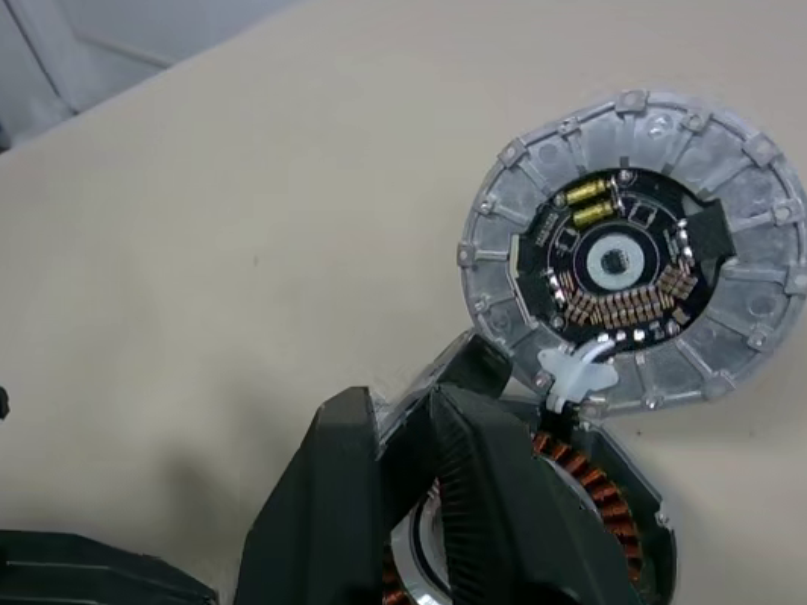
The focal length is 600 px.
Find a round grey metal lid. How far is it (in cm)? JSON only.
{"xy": [637, 244], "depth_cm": 16.8}
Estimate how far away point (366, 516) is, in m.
0.065
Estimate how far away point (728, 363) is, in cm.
15.8
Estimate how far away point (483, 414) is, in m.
0.084
